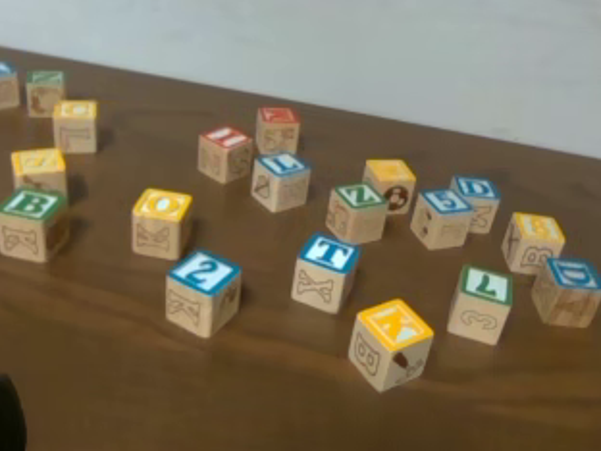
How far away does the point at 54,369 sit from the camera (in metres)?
0.31

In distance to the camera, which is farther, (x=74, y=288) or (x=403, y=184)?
(x=403, y=184)

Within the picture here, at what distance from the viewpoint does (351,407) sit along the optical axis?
30.9 centimetres

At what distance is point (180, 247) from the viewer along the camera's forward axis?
0.39 m

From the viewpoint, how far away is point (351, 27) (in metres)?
0.57

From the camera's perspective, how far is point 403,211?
45.7cm

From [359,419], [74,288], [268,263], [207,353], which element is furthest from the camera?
[268,263]

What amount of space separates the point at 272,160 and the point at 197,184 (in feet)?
0.20

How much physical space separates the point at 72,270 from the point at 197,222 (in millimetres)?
88

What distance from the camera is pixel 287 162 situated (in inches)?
17.42

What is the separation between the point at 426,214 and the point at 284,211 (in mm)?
100

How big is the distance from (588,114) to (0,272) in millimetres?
502

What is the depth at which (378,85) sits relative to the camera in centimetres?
59.3

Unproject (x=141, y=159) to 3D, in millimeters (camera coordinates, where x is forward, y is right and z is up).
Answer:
(487, -122, 52)

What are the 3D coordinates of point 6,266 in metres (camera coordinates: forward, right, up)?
(0.366, -0.168, -0.023)

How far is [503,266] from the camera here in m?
0.42

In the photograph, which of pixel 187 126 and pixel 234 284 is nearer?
pixel 234 284

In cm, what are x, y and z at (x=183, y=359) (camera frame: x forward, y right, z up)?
(32.3, -5.9, -6.8)

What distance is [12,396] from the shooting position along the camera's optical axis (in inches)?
3.73

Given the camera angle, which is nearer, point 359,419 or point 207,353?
point 359,419

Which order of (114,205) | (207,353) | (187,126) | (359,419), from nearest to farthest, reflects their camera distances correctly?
(359,419) < (207,353) < (114,205) < (187,126)

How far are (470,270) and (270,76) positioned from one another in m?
0.33

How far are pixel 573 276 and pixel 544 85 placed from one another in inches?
10.19
